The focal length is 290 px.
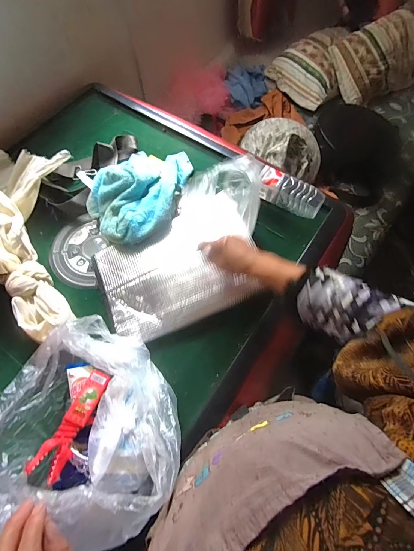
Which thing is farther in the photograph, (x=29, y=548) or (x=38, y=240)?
(x=38, y=240)

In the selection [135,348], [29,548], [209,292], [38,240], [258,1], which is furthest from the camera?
[258,1]

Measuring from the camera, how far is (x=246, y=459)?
247mm

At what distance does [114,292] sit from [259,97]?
1.18 metres

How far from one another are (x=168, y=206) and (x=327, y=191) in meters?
0.75

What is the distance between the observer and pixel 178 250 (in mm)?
608

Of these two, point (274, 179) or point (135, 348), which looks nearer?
point (135, 348)

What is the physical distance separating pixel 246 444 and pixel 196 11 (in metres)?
1.59

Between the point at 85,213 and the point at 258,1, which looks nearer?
the point at 85,213

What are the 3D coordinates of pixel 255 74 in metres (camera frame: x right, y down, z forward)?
(0.226, -0.937, 1.356)

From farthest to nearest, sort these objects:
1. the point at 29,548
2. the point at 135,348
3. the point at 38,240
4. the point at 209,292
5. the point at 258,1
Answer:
the point at 258,1 → the point at 38,240 → the point at 209,292 → the point at 135,348 → the point at 29,548

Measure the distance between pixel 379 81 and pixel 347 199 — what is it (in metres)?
0.72

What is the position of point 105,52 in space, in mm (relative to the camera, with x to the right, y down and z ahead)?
(-324, -713, 929)

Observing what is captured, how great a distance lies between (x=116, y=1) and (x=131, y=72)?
189mm

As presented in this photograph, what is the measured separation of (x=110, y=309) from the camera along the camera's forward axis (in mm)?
581

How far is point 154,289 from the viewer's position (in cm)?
58.3

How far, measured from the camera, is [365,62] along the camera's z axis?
1306mm

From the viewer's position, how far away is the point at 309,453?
0.730 ft

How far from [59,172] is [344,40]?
138.1 centimetres

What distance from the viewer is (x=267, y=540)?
0.644 feet

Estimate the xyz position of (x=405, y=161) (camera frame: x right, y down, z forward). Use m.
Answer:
(0.836, -0.480, 1.228)

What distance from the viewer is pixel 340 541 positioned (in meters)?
0.18

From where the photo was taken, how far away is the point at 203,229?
625 mm
